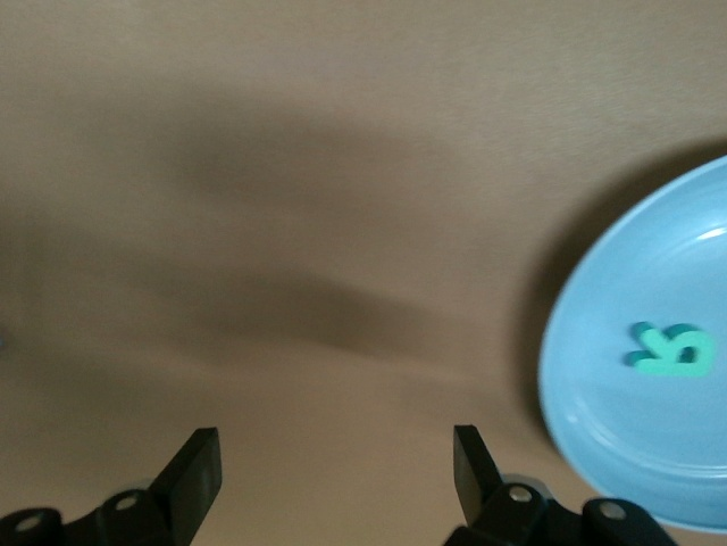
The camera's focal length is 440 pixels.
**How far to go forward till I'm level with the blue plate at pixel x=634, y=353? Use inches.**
2.1 inches

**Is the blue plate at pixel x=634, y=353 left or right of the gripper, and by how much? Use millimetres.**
right: 145 millimetres

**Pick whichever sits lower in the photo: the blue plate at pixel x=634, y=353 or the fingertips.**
the fingertips

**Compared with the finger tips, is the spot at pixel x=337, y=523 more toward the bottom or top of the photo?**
bottom

